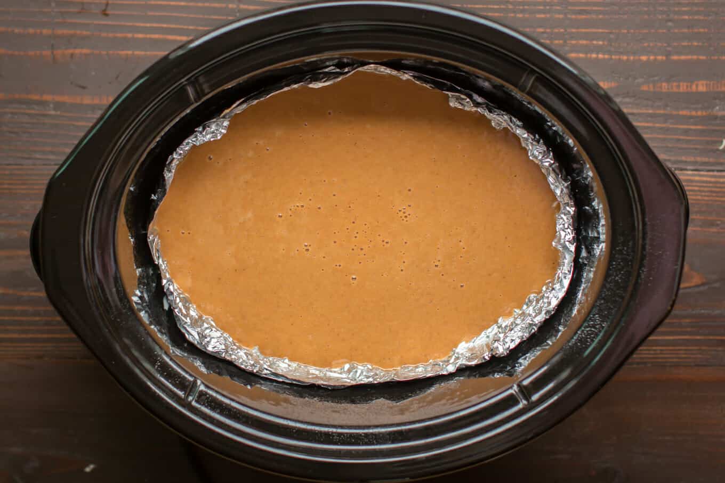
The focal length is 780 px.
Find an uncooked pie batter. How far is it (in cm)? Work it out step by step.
Pixel: (360, 225)
Endpoints: (156, 228), (554, 219)
Apparent size = sqrt((554 - 156)^2 + (228 - 219)^2) = 398 px
Actual size ≈ 23.0 cm
Distance = focal length * actual size / apparent size = 780 * 23.0 / 398 = 45.1 cm
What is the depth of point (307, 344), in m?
0.453
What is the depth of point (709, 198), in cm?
47.3
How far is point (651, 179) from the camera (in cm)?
37.4
